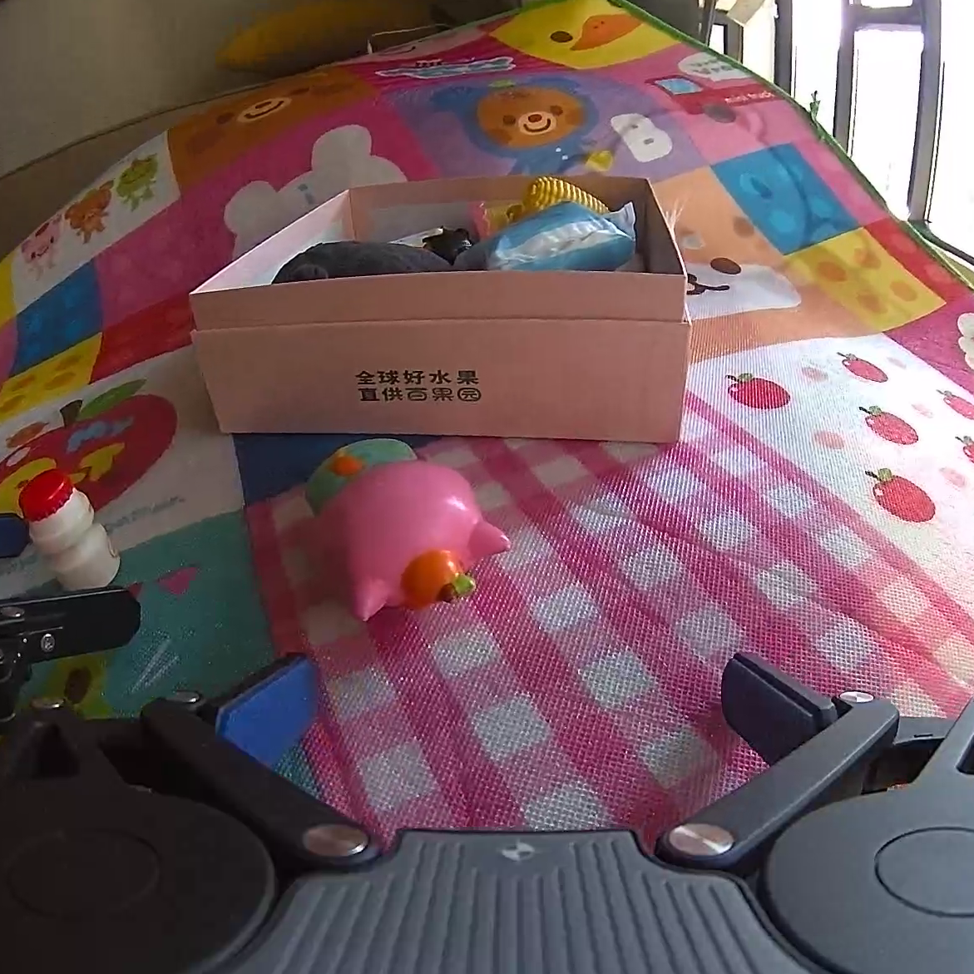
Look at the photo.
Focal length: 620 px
Input: Which of these two is further from the camera: the yellow cushion, the pink pig toy at <399, 526>? Format: JSON
Output: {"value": "yellow cushion"}
Input: From this photo, how wide is the pink pig toy at <399, 526>? Use m. Round it. Format: JSON
Output: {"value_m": 0.04}
Input: Estimate how far the pink cardboard box at <464, 349> lies from the yellow cushion at <316, 31> in the physical scene. Use m. Round it. Format: JSON
Output: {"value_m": 1.02}
Input: Depth to the pink cardboard box, please. Use m. Round it. Format: JSON
Output: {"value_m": 0.22}
